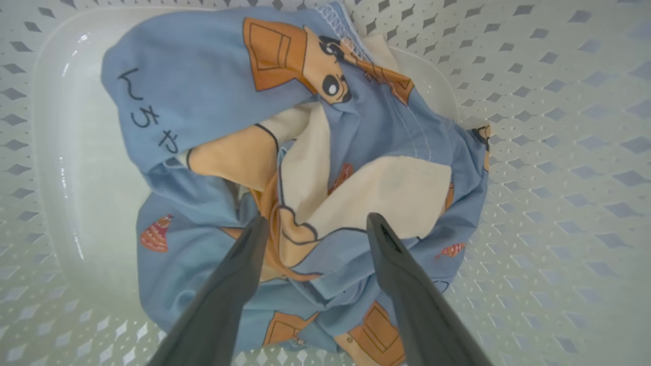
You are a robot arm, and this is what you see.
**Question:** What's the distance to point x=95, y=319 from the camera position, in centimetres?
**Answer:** Roughly 13.1 centimetres from the viewpoint.

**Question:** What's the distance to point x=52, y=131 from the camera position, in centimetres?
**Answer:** Roughly 10.8 centimetres from the viewpoint.

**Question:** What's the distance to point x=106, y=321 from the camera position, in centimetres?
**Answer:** Roughly 13.5 centimetres from the viewpoint.

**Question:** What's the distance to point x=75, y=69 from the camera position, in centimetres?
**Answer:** Roughly 10.2 centimetres from the viewpoint.

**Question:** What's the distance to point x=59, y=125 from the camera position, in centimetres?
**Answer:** Roughly 10.9 centimetres from the viewpoint.

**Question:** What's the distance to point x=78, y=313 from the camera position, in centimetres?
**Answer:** Roughly 12.7 centimetres from the viewpoint.

